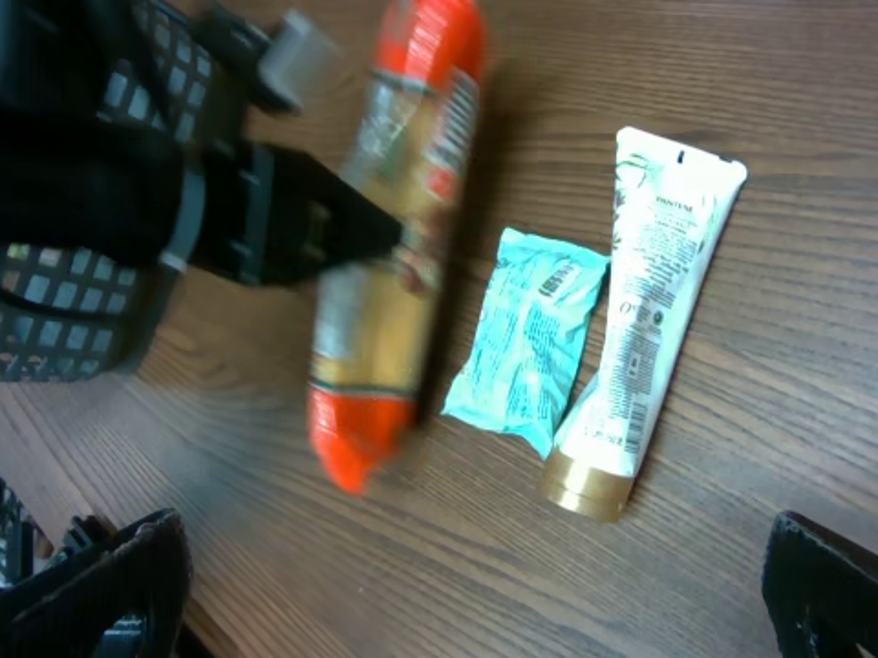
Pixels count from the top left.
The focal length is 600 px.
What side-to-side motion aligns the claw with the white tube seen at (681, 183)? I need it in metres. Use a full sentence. Taken left-right from the claw, the white tube seen at (681, 183) is located 0.109 m to the right.
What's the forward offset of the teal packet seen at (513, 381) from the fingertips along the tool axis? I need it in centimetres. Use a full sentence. The along-axis distance from the fingertips to the teal packet seen at (513, 381) works out to 23.4 cm.
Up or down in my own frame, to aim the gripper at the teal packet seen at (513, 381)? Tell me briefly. It's down.
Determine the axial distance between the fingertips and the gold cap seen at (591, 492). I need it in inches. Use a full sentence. Ignoring sideways offset, the gold cap seen at (591, 492) is ahead of the fingertips along the gripper's axis by 6.6 in.
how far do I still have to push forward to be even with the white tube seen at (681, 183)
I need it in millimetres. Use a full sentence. The axial distance from the jaws to the white tube seen at (681, 183) is 247 mm.
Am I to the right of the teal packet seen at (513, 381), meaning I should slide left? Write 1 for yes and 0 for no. 0
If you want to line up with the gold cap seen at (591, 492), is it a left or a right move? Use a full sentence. The side of the gripper that the gold cap seen at (591, 492) is on is the right.
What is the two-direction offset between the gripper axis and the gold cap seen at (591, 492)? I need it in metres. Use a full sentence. The gripper should go 0.059 m to the right and 0.132 m down.
